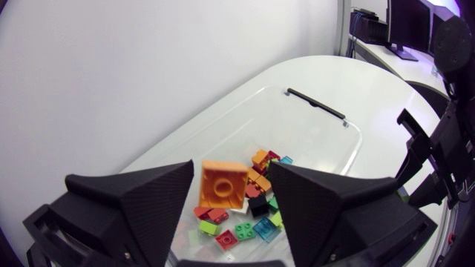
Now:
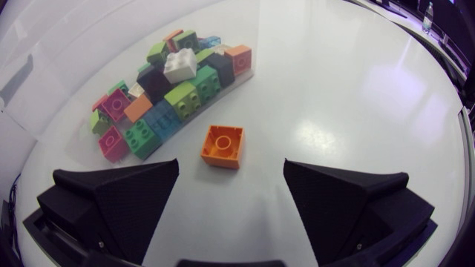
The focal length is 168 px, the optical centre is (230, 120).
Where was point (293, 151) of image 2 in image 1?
hidden
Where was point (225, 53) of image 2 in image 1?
hidden
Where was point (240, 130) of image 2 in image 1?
hidden
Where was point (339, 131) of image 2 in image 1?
hidden
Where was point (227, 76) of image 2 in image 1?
hidden
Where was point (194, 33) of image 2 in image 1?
hidden
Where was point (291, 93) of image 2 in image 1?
hidden
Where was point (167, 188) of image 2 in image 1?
on the gripper
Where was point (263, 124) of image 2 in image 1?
hidden
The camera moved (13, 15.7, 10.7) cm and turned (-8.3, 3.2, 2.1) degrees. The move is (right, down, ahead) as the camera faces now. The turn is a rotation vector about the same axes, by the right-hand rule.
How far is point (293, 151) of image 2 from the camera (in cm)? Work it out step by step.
Same point in image 1: hidden, so can't triangulate
Depth ~ 14.8 cm
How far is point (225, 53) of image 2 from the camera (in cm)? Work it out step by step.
Same point in image 1: hidden, so can't triangulate
Depth ~ 16.0 cm
